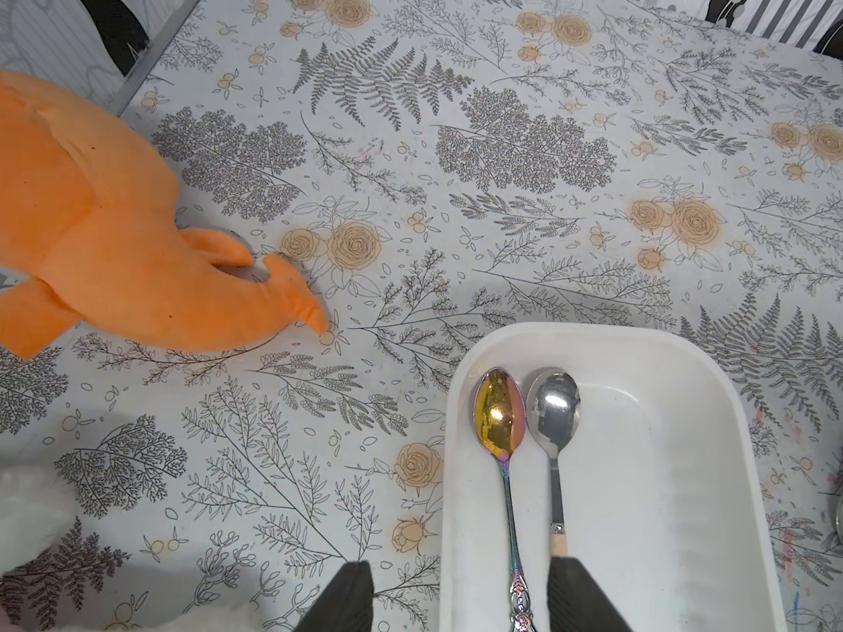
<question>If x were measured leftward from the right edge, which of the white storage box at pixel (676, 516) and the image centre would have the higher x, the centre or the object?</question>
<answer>the centre</answer>
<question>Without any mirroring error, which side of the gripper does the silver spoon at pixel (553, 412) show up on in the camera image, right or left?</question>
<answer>right</answer>
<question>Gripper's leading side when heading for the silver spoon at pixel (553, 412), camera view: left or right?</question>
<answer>right</answer>
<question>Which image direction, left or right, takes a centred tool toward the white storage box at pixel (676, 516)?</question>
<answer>right</answer>
